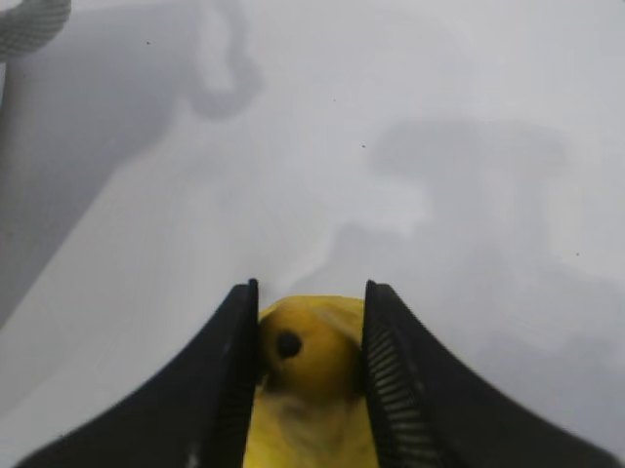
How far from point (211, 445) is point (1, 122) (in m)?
0.230

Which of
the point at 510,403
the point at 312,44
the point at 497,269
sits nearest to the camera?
the point at 510,403

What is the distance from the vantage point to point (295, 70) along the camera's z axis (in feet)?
0.861

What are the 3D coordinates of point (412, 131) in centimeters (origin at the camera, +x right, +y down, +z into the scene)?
(4.9, -4.3, 24.2)

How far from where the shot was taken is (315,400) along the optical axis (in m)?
0.104

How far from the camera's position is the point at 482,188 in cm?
22.5

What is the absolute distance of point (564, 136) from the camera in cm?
24.4

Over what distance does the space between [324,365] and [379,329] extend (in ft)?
0.051

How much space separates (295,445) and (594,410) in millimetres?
129

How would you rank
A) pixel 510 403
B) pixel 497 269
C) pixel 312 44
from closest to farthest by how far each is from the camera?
pixel 510 403 < pixel 497 269 < pixel 312 44

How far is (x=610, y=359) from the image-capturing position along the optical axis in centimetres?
18.6

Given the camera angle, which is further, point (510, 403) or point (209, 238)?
point (209, 238)

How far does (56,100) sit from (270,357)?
0.201 meters

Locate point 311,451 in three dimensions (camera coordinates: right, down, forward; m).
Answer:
(-0.001, 0.051, 0.105)

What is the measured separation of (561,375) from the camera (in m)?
0.182

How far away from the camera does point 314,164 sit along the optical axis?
0.228m

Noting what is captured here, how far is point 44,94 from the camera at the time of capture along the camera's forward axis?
244 mm

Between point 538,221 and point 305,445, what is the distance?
0.159 m

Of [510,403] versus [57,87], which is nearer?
[510,403]

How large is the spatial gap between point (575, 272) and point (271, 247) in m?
0.129

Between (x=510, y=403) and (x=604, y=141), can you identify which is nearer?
(x=510, y=403)

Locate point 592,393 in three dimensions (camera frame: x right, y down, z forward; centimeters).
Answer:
(10.3, 6.6, 17.9)

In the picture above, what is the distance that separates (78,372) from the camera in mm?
177
